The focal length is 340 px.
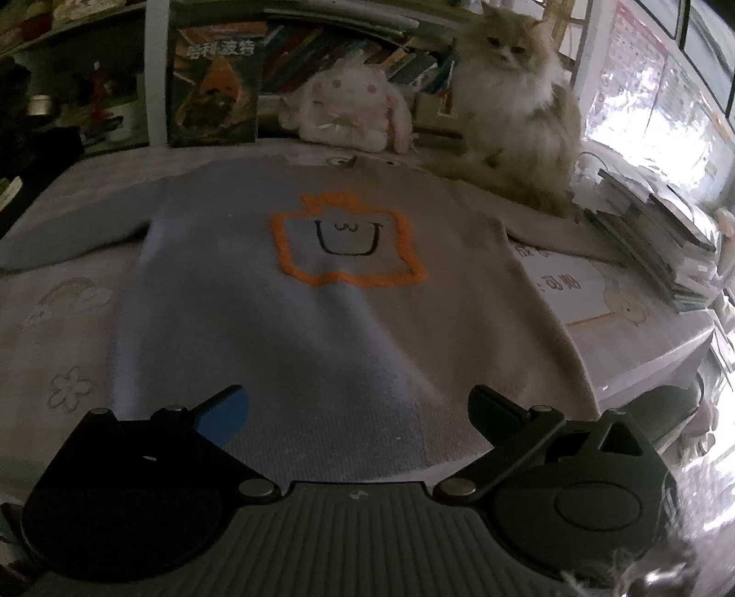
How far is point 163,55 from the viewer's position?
0.408 metres

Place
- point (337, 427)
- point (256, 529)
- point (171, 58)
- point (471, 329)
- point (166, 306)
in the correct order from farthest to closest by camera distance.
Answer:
point (171, 58) → point (471, 329) → point (166, 306) → point (337, 427) → point (256, 529)

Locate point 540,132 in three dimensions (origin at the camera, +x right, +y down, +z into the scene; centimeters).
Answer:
(29.9, -28.1, 44.5)

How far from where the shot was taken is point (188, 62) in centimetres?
42.8

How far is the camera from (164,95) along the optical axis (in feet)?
1.499

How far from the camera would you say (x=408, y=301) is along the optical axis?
27.7 cm

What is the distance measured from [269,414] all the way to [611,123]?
64.57 inches

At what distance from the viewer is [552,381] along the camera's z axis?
231mm

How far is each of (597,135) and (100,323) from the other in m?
1.645

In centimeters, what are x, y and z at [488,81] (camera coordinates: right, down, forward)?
(21.4, -36.2, 43.8)

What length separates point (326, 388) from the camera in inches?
7.87

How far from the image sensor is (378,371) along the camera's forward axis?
21.3 centimetres

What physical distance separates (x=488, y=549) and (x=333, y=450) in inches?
5.72

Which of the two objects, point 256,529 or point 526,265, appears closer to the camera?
point 256,529

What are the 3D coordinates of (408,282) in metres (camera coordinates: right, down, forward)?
(0.046, -0.020, 0.295)

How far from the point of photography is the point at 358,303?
0.261 m

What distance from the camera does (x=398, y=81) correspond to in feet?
2.066

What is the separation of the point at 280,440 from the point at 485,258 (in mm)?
275

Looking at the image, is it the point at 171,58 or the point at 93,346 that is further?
the point at 171,58

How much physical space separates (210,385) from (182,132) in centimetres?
51.7

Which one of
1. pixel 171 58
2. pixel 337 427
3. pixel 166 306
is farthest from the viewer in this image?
pixel 171 58

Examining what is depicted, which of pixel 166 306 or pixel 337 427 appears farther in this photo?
pixel 166 306
